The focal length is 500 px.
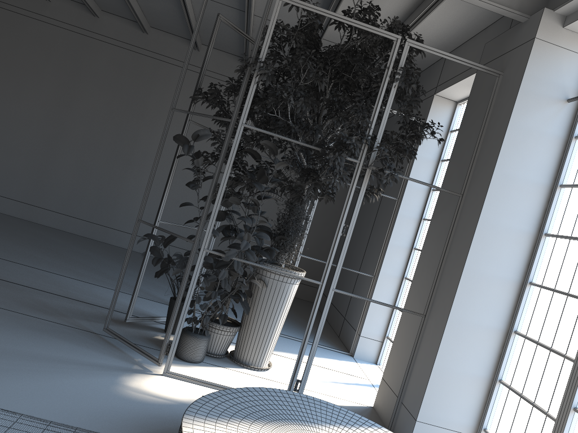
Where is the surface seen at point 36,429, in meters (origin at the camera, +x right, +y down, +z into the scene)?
(-1.48, 1.25, 2.94)

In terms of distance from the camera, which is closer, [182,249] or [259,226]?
[259,226]

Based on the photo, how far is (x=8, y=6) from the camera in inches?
375

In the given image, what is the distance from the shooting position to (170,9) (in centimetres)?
843

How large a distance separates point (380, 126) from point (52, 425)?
3.32 metres

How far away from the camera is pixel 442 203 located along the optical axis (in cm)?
492

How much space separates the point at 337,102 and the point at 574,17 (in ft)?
6.76

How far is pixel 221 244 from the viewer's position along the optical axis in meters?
10.1

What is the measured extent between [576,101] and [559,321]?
184 cm

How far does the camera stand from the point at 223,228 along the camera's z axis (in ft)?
17.8

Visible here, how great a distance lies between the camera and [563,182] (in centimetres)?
411

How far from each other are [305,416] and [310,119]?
2690mm

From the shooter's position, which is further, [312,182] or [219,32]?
[219,32]

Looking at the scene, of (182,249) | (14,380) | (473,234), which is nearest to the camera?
(14,380)

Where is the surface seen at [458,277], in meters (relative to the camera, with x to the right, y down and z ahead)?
(1.41, 0.50, 4.15)

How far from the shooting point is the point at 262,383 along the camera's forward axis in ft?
15.8

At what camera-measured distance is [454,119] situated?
682 centimetres

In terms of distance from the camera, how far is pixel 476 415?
13.7 ft

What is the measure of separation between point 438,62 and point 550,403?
497 cm

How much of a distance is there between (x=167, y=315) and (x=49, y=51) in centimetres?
682

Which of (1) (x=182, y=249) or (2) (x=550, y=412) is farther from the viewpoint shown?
(1) (x=182, y=249)

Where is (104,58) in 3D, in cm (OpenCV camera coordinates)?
(-360, -308, 974)

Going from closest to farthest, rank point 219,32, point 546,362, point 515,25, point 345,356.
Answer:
point 546,362, point 515,25, point 345,356, point 219,32
